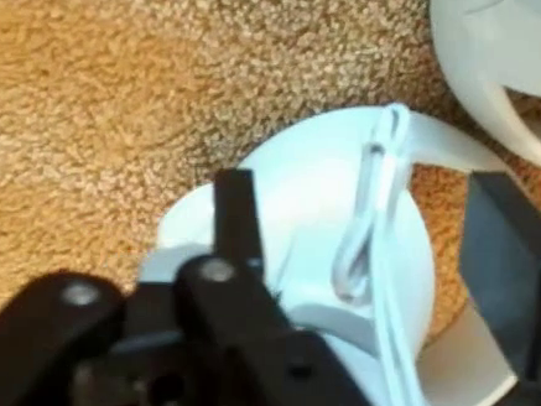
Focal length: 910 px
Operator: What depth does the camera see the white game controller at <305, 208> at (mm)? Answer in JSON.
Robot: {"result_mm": 215}
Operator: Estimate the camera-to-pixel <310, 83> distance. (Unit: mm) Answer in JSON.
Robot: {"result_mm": 236}
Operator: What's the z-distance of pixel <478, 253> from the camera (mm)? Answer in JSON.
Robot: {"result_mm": 165}
